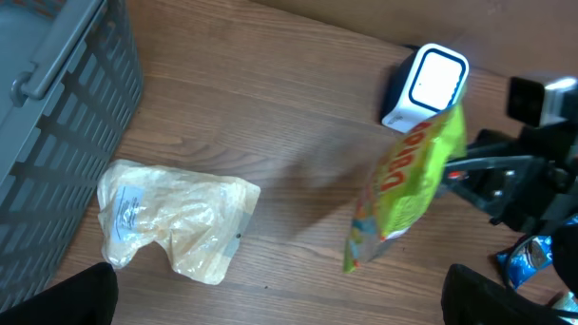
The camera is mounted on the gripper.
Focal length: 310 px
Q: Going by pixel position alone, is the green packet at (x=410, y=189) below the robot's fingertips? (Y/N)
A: N.
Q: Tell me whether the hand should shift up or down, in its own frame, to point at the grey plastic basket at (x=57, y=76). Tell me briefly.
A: Move the gripper up.
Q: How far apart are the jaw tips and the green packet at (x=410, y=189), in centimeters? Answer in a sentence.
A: From the fingertips, the distance to the green packet at (x=410, y=189) comes to 13.9 cm.
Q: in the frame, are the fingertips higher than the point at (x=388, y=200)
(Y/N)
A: N.
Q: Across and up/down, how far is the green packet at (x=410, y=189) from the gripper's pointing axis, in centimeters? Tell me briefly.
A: Move the gripper 8.8 cm right and 2.6 cm down.
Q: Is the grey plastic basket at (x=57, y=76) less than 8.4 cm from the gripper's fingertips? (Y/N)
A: N.
